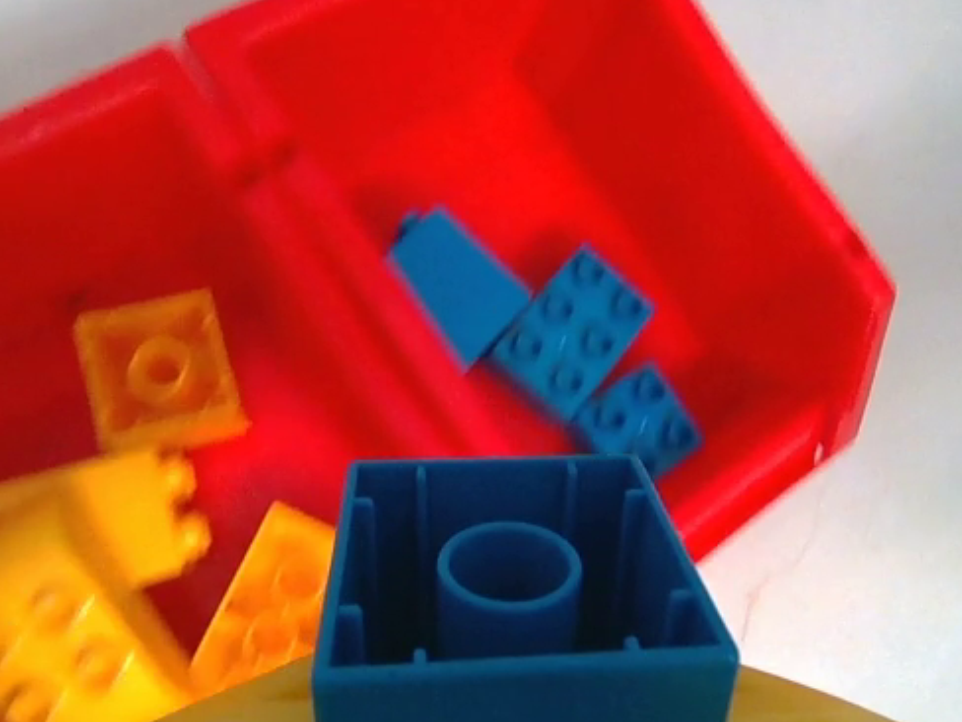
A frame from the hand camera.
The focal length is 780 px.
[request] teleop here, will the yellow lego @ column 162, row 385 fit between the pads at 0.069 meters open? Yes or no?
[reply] Yes.
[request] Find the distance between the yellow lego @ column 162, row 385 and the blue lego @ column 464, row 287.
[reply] 0.084 meters.
